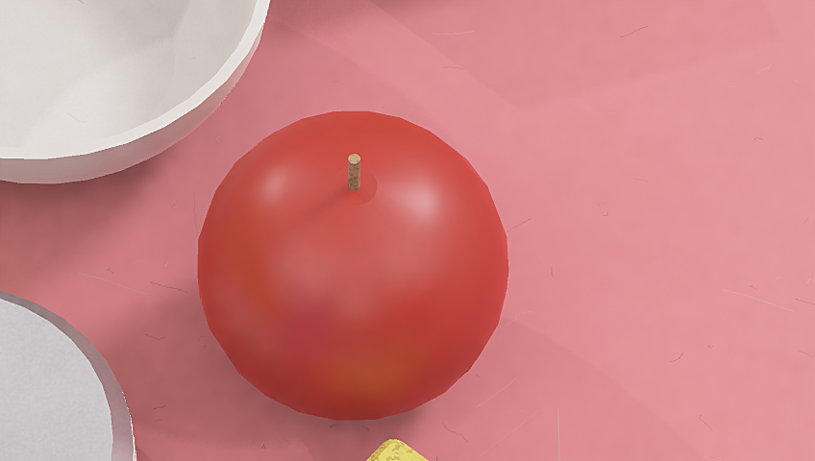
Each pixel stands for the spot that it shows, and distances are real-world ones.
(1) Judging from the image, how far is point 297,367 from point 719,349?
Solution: 4.3 in
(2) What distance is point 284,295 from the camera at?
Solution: 20.4 in
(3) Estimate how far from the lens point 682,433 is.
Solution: 22.2 in
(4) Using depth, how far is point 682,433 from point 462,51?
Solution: 4.7 in
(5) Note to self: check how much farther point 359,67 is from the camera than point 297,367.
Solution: 3.7 in
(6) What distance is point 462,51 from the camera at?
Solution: 24.4 in
